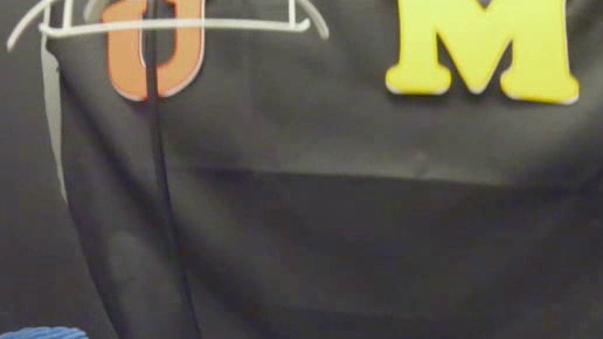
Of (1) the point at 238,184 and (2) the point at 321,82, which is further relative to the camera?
(1) the point at 238,184

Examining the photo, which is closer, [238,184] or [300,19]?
[300,19]

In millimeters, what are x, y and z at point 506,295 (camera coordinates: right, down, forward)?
(441, 287, 669)

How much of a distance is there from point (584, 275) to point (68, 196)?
129.7cm

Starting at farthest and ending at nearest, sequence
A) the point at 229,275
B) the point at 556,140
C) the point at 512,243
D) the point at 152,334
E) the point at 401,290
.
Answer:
the point at 152,334 > the point at 229,275 > the point at 401,290 > the point at 512,243 > the point at 556,140

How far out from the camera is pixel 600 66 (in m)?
0.506

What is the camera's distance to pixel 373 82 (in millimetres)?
659

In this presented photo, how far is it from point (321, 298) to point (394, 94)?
1.712 ft

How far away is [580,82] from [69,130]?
113.0 centimetres

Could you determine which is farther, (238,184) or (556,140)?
(238,184)

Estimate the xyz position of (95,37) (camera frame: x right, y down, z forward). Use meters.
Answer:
(-0.451, -0.354, 0.694)

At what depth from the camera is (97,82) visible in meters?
0.734

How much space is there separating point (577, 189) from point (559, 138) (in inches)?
4.77

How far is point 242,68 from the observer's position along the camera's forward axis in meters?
0.709

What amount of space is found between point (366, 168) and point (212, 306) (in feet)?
1.856

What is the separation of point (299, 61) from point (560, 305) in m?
0.803

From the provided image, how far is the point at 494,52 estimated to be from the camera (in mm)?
579

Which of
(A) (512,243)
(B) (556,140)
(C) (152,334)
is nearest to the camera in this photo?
(B) (556,140)

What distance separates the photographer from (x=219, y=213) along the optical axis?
80.4 cm

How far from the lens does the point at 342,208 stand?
2.392 feet

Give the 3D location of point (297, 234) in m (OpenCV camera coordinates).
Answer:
(-0.009, 0.153, 0.768)

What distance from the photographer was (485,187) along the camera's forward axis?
0.639 meters

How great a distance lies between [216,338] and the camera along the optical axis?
3.013ft
